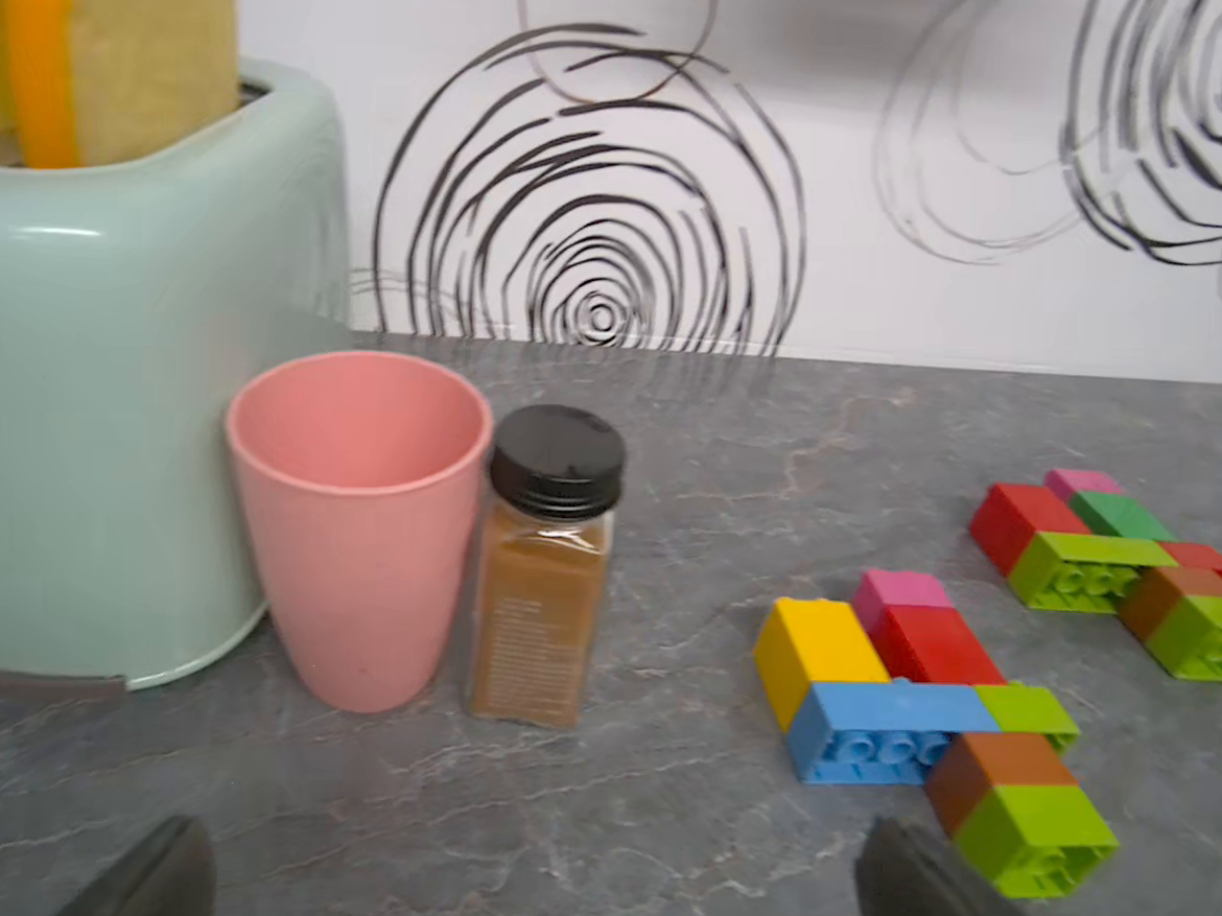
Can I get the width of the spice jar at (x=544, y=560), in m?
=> 0.041 metres
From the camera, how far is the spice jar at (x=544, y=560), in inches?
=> 8.5 inches
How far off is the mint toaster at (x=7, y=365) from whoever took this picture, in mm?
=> 173 millimetres
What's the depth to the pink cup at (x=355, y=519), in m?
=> 0.192 metres
